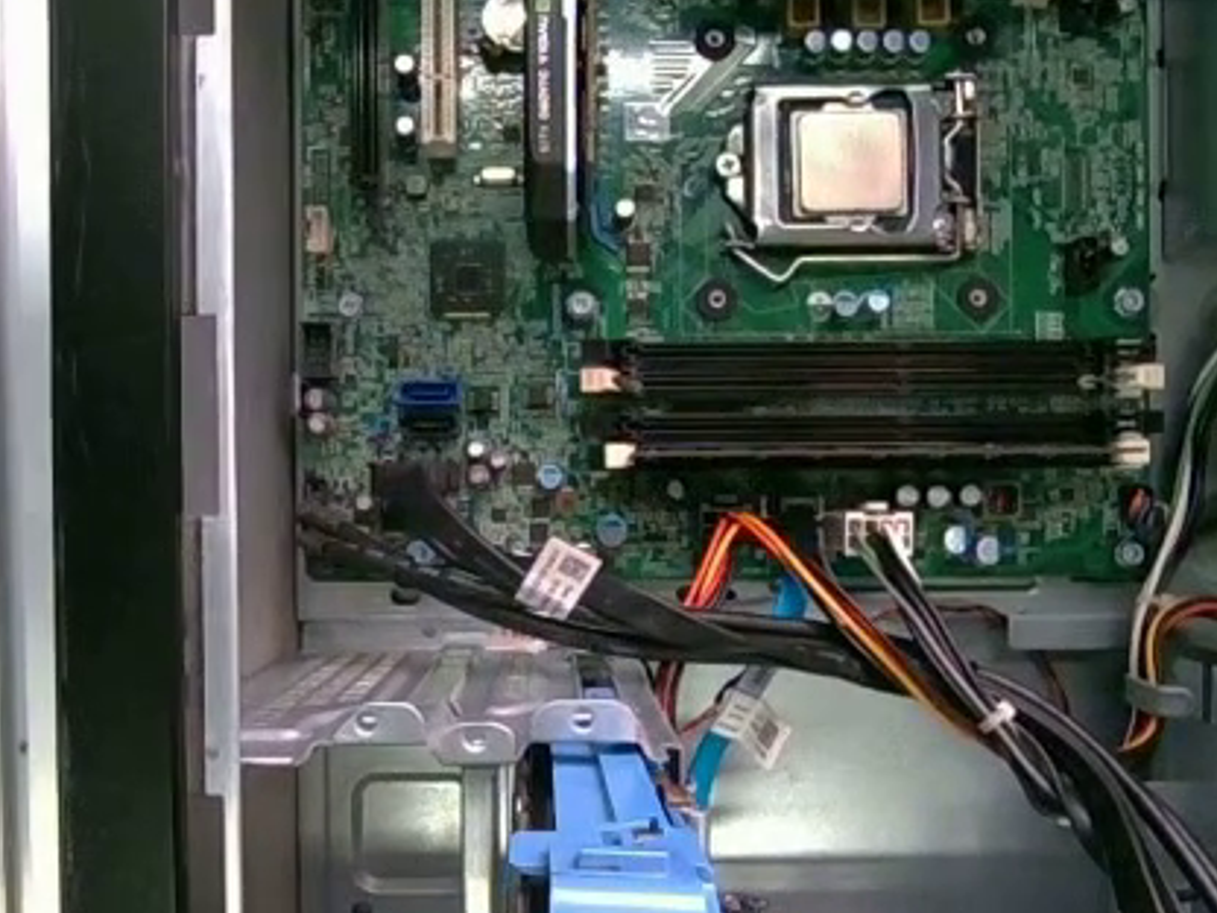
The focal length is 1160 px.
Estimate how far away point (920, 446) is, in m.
0.320
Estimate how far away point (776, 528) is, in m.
0.319
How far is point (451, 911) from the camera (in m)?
0.348
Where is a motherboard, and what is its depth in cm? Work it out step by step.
Pixel: (724, 130)
Edges: (305, 196), (1151, 196)
Size in pixels = 1151 − 305 = 846 px
Physical size ≈ 24.3 cm
Distance from the camera = focal length × physical size ÷ size in pixels = 1160 × 24.3 ÷ 846 = 33.3 cm
